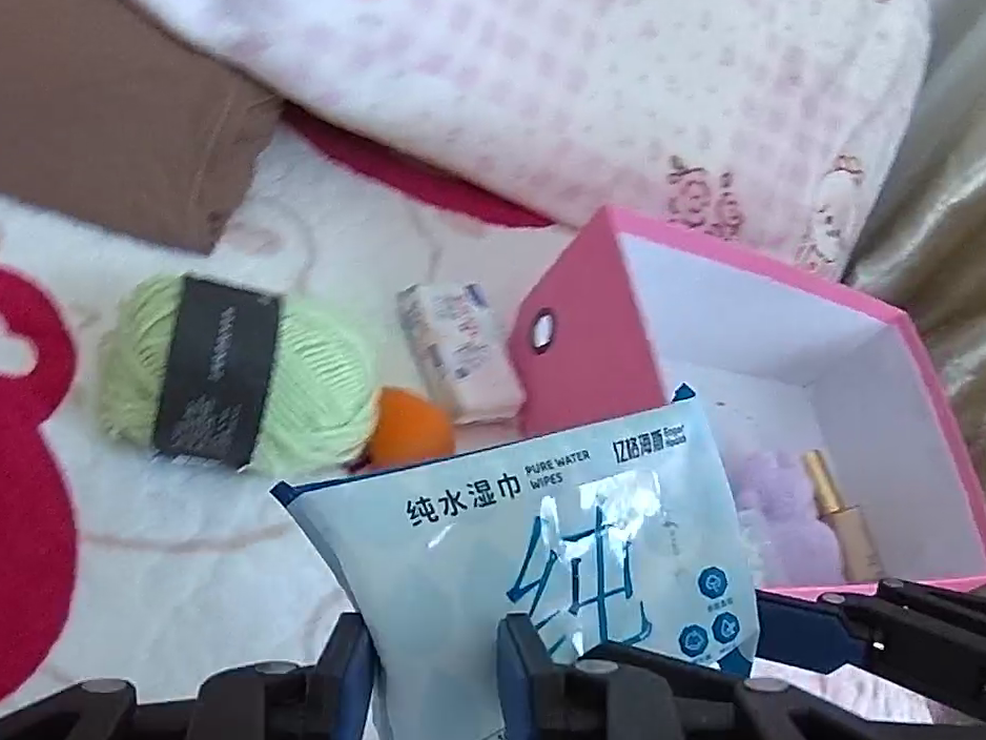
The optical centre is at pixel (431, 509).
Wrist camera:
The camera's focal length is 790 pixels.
### Tell me the x, y and z of the small tissue pack as seen from the camera, in cm, with x forward, y left, z up.
(41.0, -1.5, 5.5)

